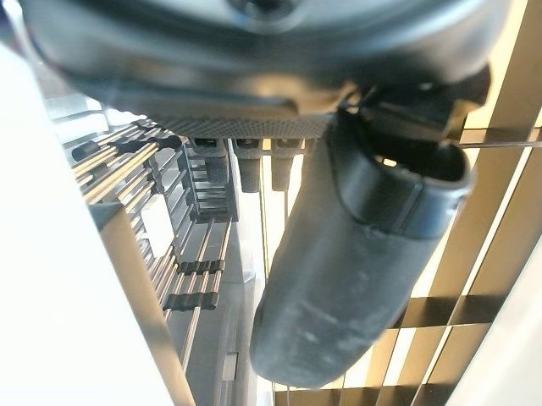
which one closer to camera, the spot at (75,363) or the spot at (161,382)? -> The spot at (75,363) is nearer.
How much distance separates the camera from the spot at (8,100)? -> It's about 4.3 cm away.
How far away from the viewer does the spot at (160,101) sit? -> Looks like 5.7 cm.
What's the straight distance from the spot at (161,382) over to the spot at (75,363)? -> Around 4.6 cm, point to point.
I'd like to know the distance between the spot at (270,361) and the spot at (160,101). -> About 7.8 cm apart.
Checking: how far is the spot at (277,353) from the spot at (396,275)? -> Roughly 4.4 cm in a straight line.
Is the spot at (270,361) further away from the camera than the spot at (396,275)? -> Yep
